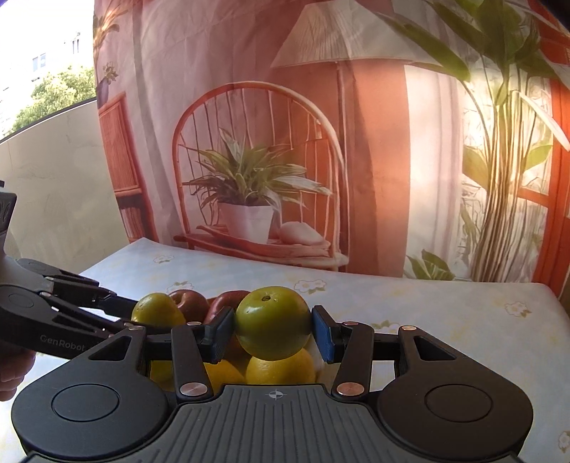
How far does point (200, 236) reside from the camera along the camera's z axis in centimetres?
66.4

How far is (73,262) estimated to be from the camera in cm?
89.0

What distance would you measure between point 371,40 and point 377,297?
38.7 centimetres

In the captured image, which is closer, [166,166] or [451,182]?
[451,182]

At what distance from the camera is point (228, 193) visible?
55.4 cm

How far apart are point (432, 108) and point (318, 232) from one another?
30.6 centimetres

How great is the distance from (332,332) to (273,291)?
1.82 inches

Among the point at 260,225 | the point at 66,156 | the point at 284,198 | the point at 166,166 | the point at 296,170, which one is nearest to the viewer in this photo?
the point at 296,170

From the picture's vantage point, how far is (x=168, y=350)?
0.085 m

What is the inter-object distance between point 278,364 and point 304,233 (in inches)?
13.84

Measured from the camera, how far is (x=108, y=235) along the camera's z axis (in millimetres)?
946

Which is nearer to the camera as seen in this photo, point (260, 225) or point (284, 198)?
point (284, 198)

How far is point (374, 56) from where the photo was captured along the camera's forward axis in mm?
310

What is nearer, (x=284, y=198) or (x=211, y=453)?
(x=211, y=453)

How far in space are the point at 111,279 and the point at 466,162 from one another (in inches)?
26.31

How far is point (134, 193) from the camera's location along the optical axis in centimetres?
69.6

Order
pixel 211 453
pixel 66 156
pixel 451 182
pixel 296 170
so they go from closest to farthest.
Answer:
pixel 211 453 → pixel 451 182 → pixel 296 170 → pixel 66 156

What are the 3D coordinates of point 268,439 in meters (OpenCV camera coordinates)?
(-0.001, 0.037, 0.042)

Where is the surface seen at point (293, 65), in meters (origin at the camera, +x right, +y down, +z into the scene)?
(0.033, -0.307, 0.370)

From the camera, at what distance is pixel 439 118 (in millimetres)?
316

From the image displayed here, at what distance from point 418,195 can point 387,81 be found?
0.194 metres

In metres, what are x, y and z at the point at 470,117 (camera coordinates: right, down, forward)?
(0.305, -0.203, 0.290)

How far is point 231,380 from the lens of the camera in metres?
0.176
